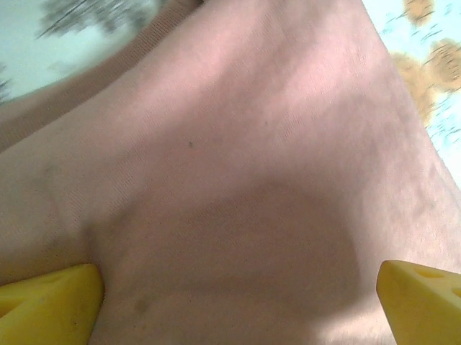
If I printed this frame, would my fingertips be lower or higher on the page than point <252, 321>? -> higher
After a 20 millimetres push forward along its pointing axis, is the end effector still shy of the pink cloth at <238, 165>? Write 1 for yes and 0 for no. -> 1
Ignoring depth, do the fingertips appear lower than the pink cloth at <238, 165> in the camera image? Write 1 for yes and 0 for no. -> 1
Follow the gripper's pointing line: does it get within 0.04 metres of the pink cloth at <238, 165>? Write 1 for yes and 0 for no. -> 1
